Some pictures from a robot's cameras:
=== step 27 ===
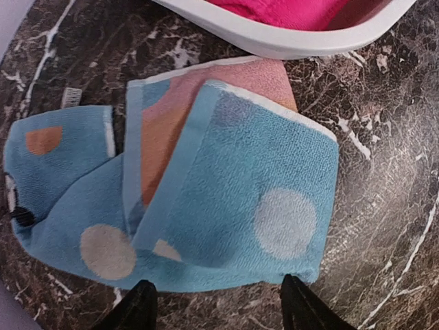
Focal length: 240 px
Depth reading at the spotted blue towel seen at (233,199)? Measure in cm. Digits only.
13.7
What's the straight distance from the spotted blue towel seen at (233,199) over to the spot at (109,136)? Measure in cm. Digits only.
11.0
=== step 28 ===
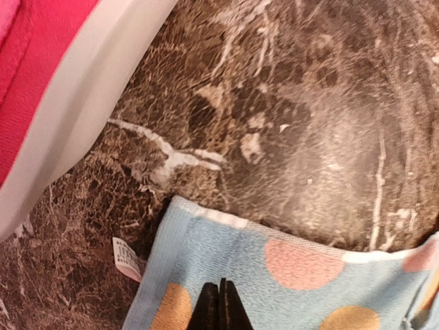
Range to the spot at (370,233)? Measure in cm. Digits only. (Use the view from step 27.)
15.3
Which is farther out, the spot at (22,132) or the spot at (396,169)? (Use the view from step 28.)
spot at (396,169)
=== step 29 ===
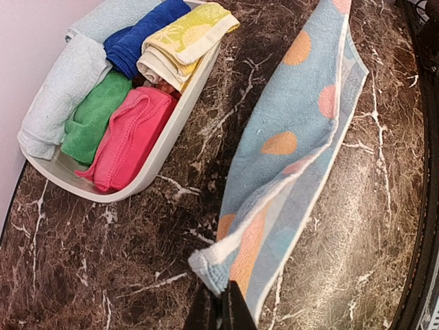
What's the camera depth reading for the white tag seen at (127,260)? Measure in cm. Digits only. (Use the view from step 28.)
12.3
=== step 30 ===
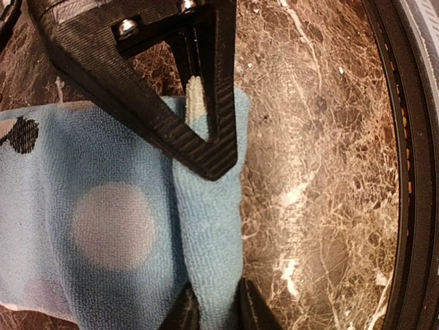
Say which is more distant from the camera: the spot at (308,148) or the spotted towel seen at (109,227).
spot at (308,148)
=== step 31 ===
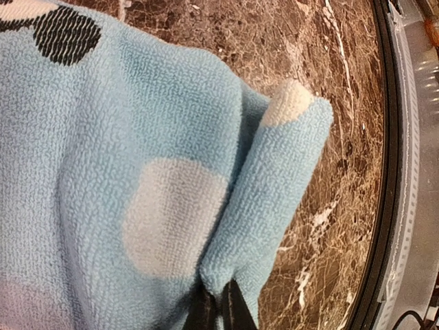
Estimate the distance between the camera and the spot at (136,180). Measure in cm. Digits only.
7.5
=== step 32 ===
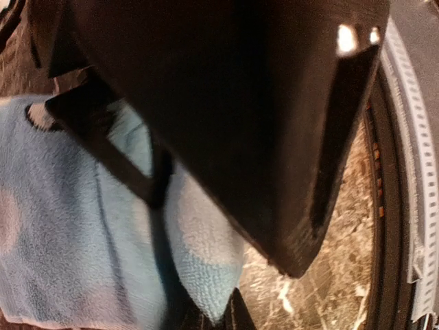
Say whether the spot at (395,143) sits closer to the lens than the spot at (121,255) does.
no
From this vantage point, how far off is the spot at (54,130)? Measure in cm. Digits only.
10.7
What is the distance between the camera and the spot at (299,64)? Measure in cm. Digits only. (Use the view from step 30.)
13.3
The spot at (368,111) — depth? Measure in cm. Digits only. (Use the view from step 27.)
14.8
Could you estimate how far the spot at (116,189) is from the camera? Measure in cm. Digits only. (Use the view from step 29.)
27.8
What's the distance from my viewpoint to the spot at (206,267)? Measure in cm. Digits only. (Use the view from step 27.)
13.8
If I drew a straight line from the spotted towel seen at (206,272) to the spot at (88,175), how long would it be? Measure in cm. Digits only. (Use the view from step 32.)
7.5
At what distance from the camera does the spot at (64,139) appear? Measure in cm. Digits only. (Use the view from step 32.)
10.8
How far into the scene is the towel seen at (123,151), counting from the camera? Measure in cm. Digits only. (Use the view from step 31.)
7.1
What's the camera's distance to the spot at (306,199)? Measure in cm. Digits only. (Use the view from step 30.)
12.5
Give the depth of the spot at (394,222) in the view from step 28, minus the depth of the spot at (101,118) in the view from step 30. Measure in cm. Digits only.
3.0
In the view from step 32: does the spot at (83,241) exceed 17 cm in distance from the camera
no
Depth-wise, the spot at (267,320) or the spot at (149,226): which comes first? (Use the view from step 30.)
spot at (267,320)
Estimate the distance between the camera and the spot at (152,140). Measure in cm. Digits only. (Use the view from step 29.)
29.5
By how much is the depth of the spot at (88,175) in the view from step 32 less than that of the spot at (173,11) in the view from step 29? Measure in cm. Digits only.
18.7
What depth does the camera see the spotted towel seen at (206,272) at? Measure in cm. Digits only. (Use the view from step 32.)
8.0
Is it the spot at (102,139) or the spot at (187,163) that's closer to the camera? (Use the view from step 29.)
spot at (102,139)
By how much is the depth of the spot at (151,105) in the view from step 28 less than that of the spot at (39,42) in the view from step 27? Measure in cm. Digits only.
6.5
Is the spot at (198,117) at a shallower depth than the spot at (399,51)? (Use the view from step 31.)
yes
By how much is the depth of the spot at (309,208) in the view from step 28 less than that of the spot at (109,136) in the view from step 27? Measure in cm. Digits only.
4.2
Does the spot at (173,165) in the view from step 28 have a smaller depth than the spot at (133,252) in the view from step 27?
yes
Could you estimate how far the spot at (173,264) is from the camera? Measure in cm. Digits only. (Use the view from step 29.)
29.4
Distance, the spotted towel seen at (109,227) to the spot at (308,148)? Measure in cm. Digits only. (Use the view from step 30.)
11.3
